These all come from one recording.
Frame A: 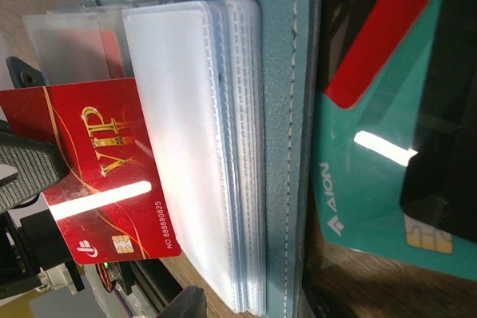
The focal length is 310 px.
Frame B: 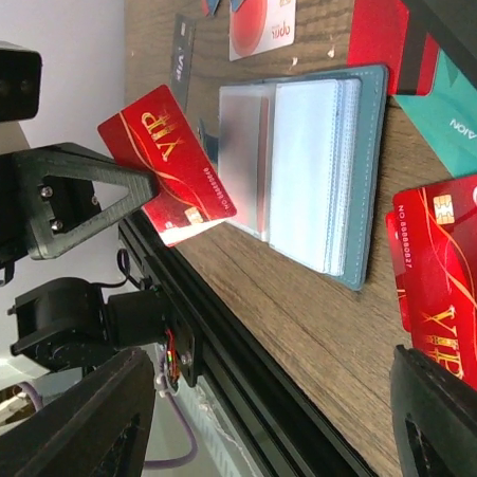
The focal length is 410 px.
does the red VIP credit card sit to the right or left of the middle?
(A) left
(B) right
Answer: (B) right
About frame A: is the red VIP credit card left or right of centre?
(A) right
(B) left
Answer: (B) left
